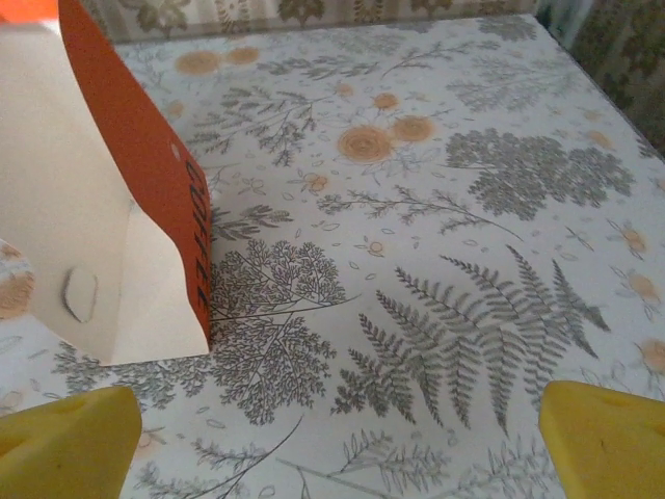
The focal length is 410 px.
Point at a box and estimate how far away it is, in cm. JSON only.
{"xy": [94, 208], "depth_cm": 22.7}
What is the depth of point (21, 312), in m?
0.22
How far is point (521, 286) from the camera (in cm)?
23.6
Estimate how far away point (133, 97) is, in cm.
19.0
